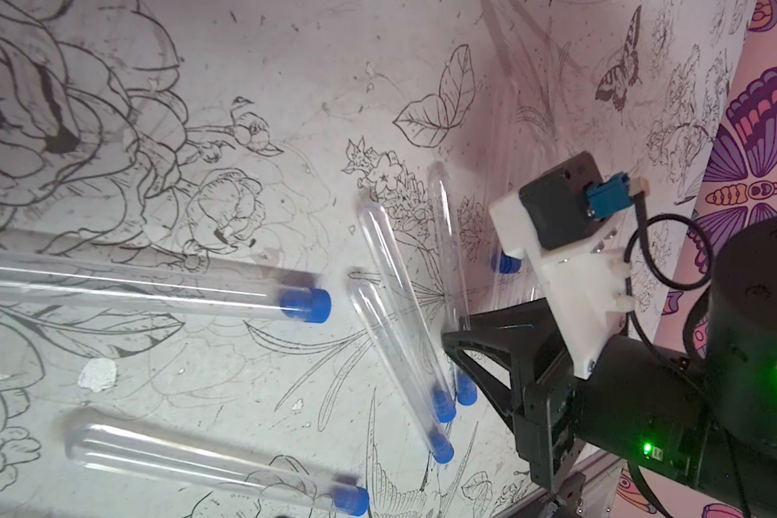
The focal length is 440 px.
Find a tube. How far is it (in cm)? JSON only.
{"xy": [109, 448], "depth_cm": 16.6}
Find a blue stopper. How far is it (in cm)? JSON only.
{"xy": [348, 497], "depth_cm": 25.7}
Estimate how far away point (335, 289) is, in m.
0.224
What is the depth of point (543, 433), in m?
0.215
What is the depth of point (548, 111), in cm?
31.8
